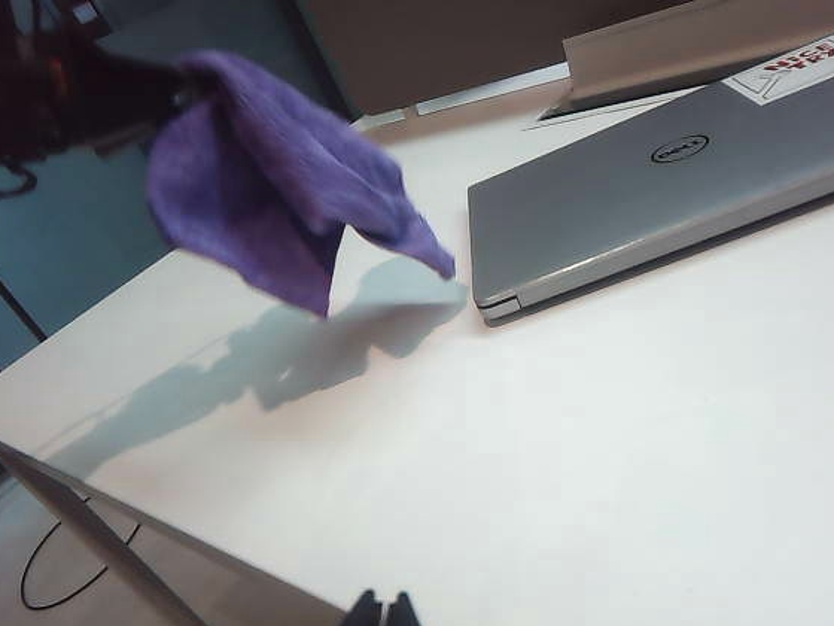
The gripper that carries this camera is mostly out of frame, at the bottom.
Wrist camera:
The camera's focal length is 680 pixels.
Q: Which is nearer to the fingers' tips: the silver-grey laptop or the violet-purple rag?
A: Of the silver-grey laptop and the violet-purple rag, the one the claw is nearest to is the violet-purple rag.
